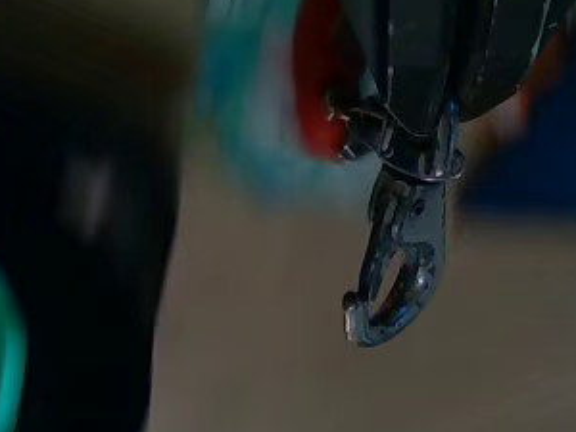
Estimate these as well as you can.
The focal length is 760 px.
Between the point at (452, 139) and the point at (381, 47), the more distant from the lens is the point at (452, 139).
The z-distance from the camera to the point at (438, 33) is 80 mm.
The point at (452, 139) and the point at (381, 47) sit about 26 mm from each other.
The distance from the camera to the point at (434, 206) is 116 mm.
